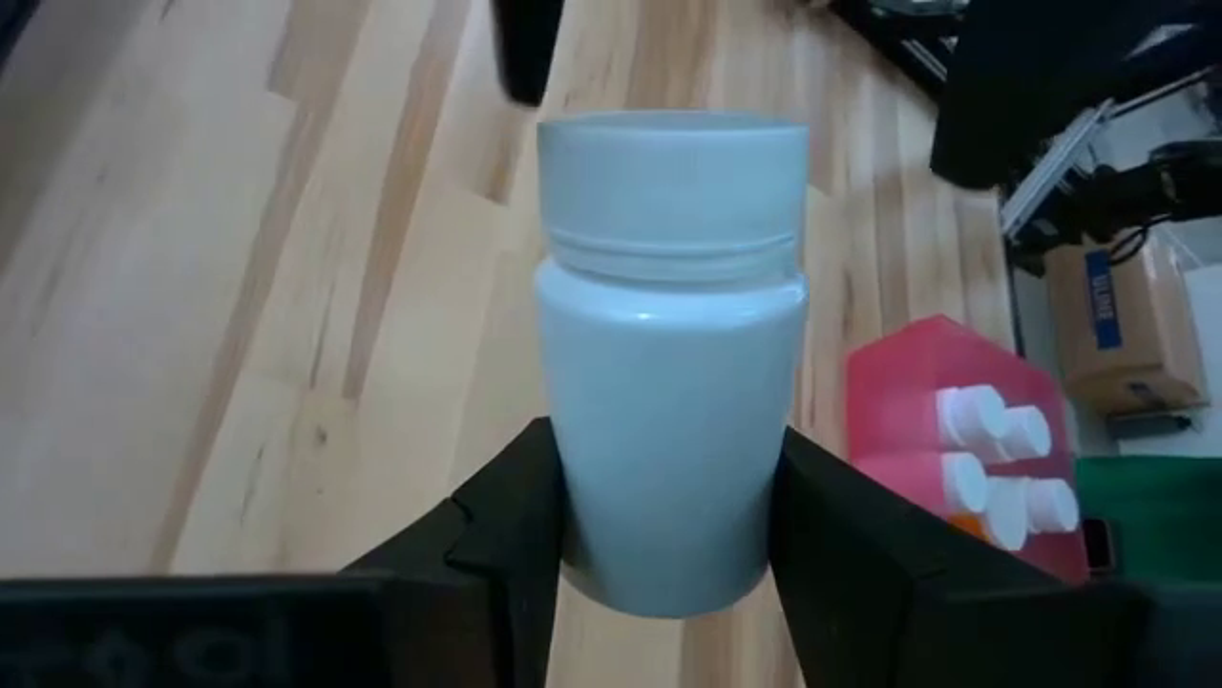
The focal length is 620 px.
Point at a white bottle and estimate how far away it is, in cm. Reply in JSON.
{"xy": [673, 188], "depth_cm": 7.2}
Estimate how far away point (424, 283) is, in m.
0.275
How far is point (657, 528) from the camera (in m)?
0.088
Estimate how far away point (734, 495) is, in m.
0.089
